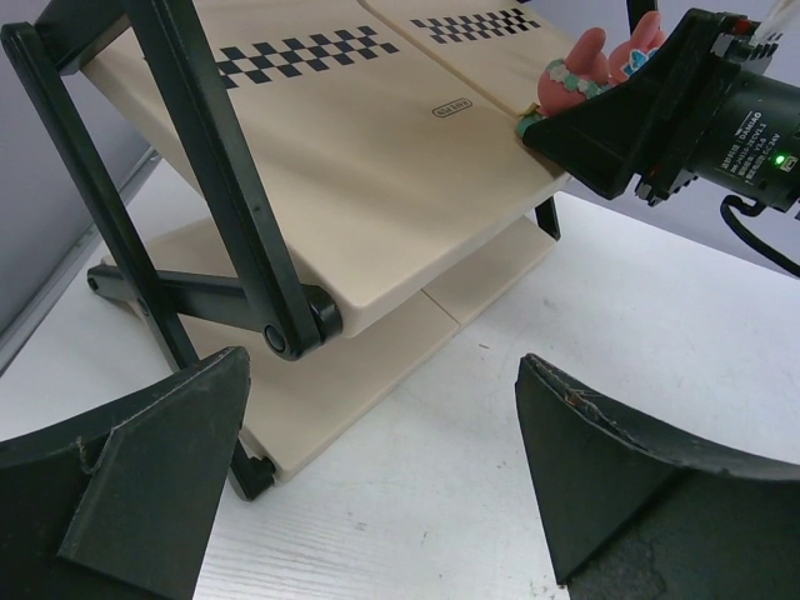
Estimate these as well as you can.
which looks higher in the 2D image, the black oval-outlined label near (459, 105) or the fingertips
The black oval-outlined label near (459, 105) is higher in the 2D image.

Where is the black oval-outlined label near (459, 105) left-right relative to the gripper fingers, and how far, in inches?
I'd say 1.8 in right.

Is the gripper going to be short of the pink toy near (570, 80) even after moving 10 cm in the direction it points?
yep

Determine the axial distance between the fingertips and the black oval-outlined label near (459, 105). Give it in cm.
25.0 cm more.

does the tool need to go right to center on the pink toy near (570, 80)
yep

